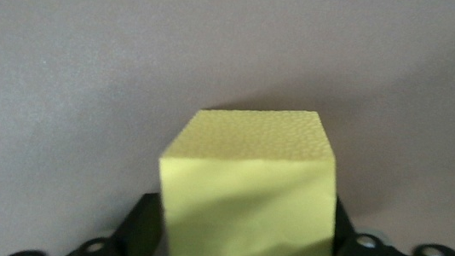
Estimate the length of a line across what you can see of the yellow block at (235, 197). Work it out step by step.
Real size ~ 5.5 cm
Endpoints: (163, 197), (335, 197)
Apparent size = 335 - 163 = 172 px
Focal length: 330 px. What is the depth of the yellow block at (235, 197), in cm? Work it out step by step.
Distance = focal length * real size / apparent size = 330 * 5.5 / 172 = 10.6 cm
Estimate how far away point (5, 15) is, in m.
0.162
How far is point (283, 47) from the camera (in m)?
0.157
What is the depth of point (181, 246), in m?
0.107
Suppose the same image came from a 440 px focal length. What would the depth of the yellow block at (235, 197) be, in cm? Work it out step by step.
Distance = focal length * real size / apparent size = 440 * 5.5 / 172 = 14.1 cm
